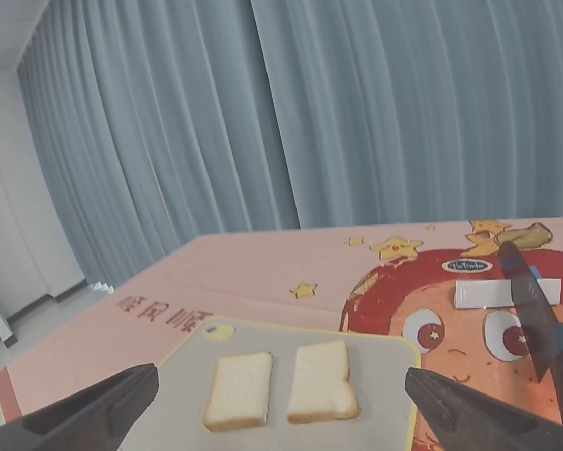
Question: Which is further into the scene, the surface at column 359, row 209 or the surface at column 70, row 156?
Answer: surface at column 70, row 156

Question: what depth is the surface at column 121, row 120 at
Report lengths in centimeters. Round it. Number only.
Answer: 145

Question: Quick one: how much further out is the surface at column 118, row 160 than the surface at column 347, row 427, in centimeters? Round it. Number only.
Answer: 144

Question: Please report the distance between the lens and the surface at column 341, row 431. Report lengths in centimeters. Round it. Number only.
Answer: 15

